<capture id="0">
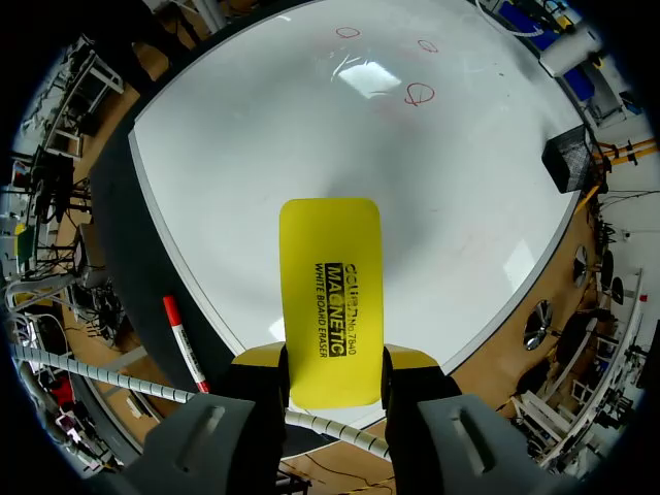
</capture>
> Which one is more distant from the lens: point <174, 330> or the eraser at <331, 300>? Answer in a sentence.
Comparing the eraser at <331, 300> and point <174, 330>, the more distant object is point <174, 330>.
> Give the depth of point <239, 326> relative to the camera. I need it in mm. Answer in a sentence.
Point <239, 326> appears at a camera distance of 204 millimetres.
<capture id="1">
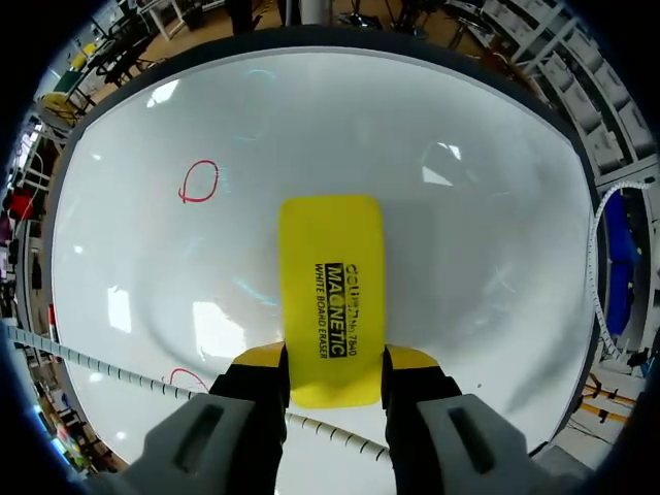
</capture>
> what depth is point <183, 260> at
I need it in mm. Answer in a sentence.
In this image, the depth of point <183, 260> is roughly 121 millimetres.
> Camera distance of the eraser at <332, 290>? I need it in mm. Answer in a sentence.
Relative to the camera, the eraser at <332, 290> sits at a depth of 91 millimetres.
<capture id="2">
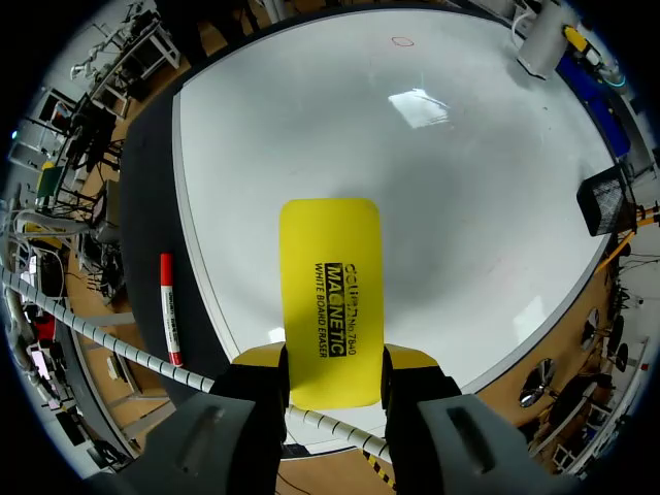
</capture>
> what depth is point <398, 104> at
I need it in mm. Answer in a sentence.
The z-distance from the camera to point <398, 104> is 187 millimetres.
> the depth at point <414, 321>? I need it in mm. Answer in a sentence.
Point <414, 321> is at a depth of 169 millimetres.
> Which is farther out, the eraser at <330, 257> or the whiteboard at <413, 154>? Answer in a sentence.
In terms of distance to the camera, between the eraser at <330, 257> and the whiteboard at <413, 154> the larger belongs to the whiteboard.
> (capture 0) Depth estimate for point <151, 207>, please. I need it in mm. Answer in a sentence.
Along the camera's viewing axis, point <151, 207> is 203 millimetres out.
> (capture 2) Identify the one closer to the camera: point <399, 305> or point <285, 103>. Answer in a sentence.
Of point <399, 305> and point <285, 103>, the shallower in depth is point <399, 305>.
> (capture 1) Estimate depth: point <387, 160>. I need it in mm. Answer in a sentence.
Point <387, 160> lies at roughly 132 millimetres from the camera.
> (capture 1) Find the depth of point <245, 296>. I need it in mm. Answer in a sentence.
From the lens, point <245, 296> is about 121 millimetres away.
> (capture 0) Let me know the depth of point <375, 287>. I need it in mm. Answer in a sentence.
In camera coordinates, point <375, 287> has a depth of 93 millimetres.
